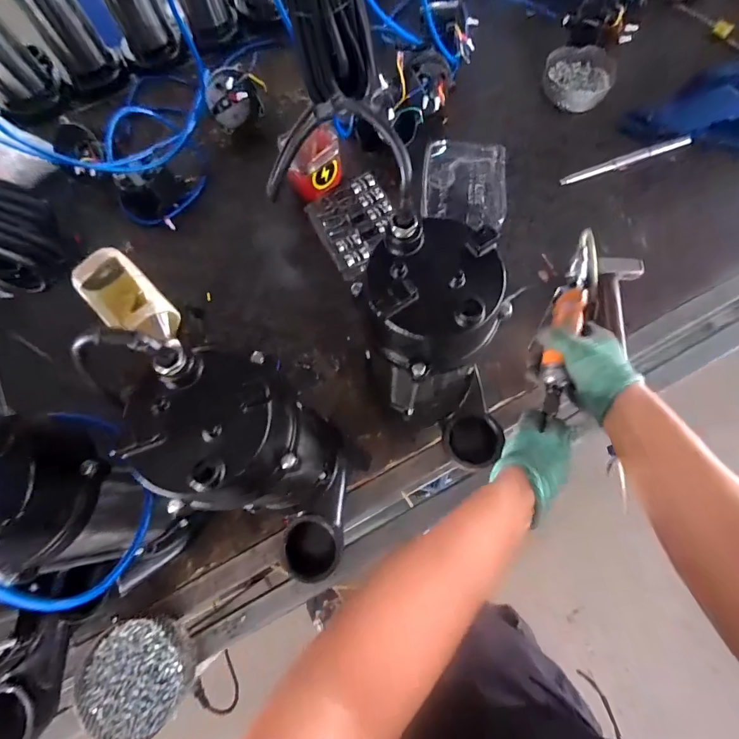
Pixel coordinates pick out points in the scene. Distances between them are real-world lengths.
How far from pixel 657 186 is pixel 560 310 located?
1.344 feet

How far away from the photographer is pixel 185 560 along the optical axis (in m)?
0.588

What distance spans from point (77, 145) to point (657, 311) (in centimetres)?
104.5

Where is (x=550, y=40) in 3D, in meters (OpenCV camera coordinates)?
(0.370, -0.672, 0.831)

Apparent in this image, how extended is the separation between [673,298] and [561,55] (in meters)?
0.522

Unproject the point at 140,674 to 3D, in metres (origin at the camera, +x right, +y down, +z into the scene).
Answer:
(-0.300, 0.400, 0.534)

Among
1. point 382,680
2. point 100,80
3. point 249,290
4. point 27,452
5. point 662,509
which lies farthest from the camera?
point 100,80

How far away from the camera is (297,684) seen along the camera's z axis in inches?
10.01

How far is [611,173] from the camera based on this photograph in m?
0.727

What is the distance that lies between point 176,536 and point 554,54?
105.0 cm

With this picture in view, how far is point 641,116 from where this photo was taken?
771 mm

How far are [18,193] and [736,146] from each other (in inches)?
43.54

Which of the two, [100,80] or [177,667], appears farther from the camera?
[100,80]

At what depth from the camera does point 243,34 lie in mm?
875

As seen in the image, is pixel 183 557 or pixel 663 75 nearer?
pixel 183 557

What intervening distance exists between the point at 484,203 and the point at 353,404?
429 millimetres

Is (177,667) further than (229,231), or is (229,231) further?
(229,231)

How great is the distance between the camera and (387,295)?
0.317 m

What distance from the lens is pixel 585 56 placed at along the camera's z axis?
2.641 feet

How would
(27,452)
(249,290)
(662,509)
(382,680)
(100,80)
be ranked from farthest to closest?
1. (100,80)
2. (249,290)
3. (662,509)
4. (27,452)
5. (382,680)

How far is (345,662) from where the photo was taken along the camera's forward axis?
27.5cm

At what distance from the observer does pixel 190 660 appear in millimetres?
543

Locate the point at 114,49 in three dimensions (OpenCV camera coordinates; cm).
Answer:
(-52.8, -66.1, 84.2)
